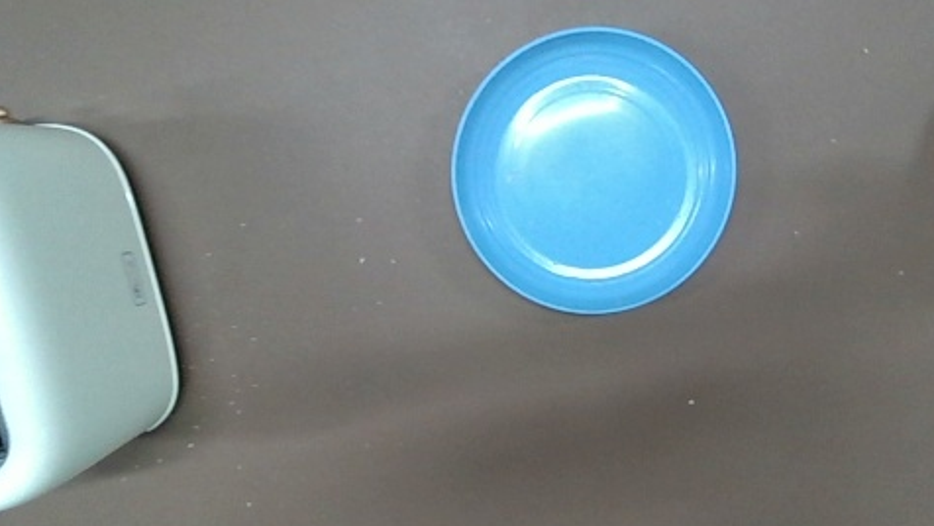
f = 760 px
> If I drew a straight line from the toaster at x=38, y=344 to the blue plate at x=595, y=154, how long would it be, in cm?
36.6
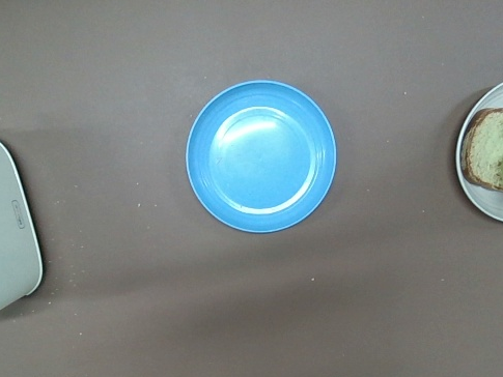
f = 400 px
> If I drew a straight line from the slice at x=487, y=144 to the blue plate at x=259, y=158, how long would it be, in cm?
30.8
